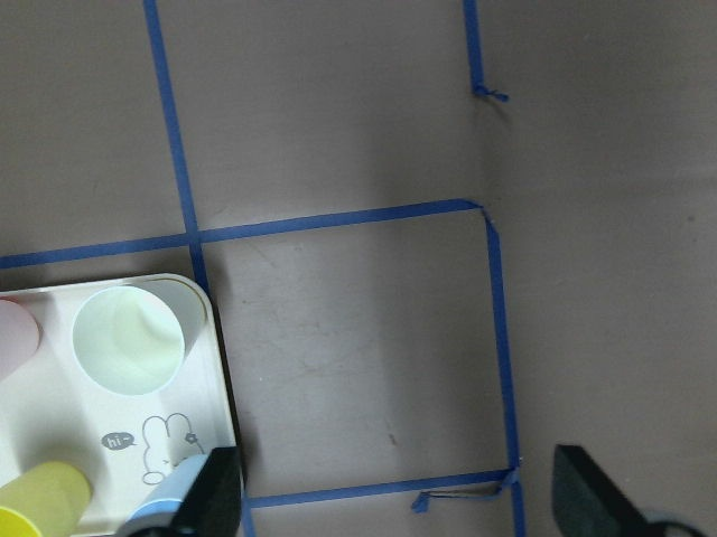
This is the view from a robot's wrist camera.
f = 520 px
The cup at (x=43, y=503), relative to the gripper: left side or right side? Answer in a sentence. That's left.
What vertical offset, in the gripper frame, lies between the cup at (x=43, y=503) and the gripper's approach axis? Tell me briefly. 14.3 centimeters down.
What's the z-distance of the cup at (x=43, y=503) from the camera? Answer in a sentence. It's roughly 38.9 centimeters from the lens.
